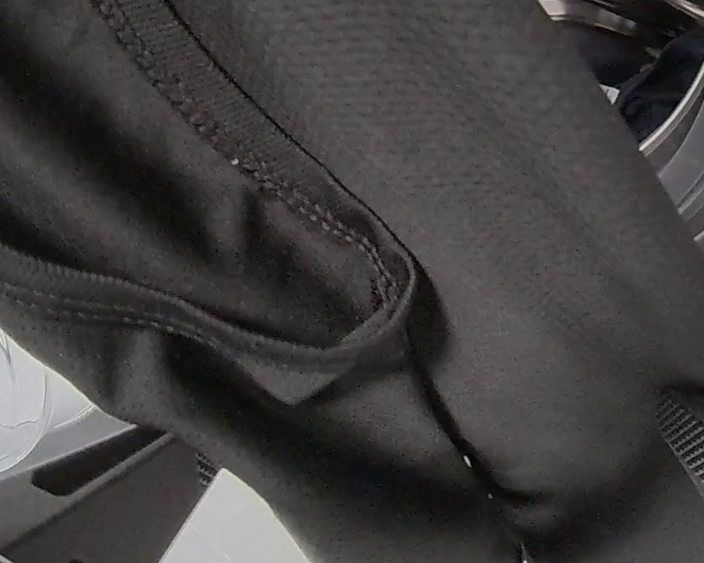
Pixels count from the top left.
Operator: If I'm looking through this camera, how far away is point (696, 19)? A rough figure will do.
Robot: It's 27cm away.
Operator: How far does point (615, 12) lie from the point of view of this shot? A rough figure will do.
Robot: I'd estimate 31cm.
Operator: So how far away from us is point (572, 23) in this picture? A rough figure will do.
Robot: Roughly 35cm.
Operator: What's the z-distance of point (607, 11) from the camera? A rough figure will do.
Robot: Estimated at 32cm.
